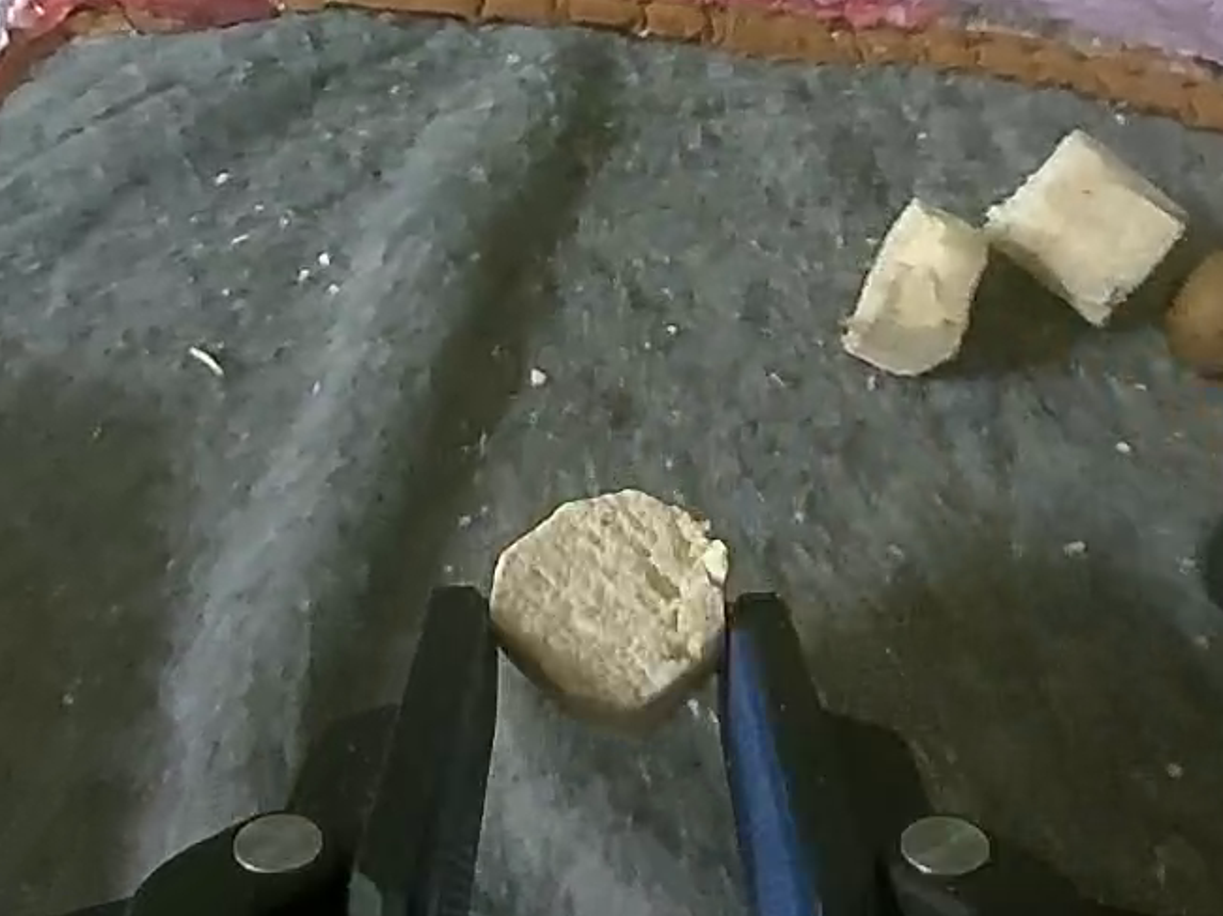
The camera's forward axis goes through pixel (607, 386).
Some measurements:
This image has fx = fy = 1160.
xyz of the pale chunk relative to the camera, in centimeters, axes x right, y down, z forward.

[0.1, 2.6, 11.2]

